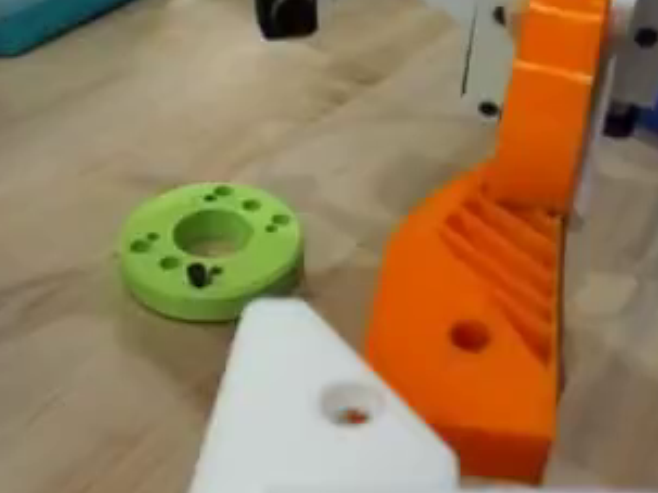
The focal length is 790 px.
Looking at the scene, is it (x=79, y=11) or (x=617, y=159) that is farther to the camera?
(x=79, y=11)

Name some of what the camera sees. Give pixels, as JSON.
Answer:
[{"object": "bare white holder block", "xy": [311, 448]}]

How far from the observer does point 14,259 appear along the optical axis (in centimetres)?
41.6

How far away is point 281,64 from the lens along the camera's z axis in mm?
586

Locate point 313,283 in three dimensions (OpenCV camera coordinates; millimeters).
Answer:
(-7, 19, 409)

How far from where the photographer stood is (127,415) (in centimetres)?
34.6

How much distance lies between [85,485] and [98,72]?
1.059 feet

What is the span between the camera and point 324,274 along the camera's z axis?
1.357ft

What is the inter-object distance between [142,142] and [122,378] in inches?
7.25

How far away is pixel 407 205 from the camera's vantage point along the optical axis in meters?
0.462

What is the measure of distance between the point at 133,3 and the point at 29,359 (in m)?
0.370

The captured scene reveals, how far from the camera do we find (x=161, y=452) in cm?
33.2

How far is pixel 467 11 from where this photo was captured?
28.8 centimetres

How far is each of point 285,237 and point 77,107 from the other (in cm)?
20.0

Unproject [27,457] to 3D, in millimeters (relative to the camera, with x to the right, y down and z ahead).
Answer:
(-114, 81, 330)

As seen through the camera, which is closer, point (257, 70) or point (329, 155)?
point (329, 155)

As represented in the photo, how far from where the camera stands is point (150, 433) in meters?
0.339
